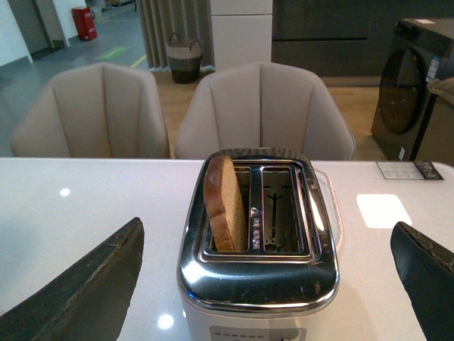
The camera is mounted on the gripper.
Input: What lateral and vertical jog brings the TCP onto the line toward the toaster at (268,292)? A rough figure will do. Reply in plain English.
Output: 1 inch right and 6 inches down, then it's aligned.
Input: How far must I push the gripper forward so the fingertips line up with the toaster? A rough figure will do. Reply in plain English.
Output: 3 inches along the approach axis.
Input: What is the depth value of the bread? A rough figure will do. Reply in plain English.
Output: That's 12 inches.
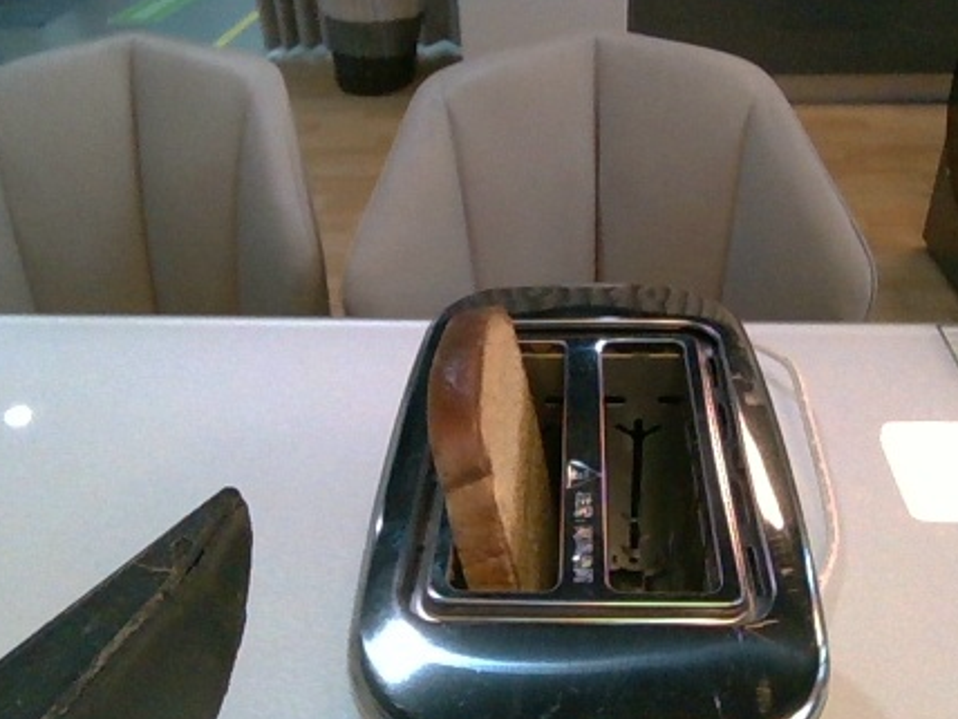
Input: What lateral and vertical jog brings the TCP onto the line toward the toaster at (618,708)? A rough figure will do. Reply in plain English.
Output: 1 inch right and 6 inches down, then it's aligned.
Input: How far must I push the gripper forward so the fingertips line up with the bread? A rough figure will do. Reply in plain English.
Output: 6 inches along the approach axis.
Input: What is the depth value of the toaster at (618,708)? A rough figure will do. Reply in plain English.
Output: That's 10 inches.
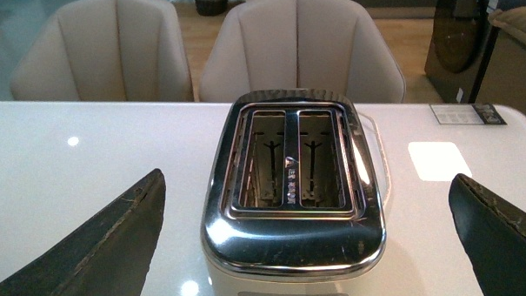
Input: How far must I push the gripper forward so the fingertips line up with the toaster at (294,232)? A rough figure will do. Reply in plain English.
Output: 4 inches along the approach axis.
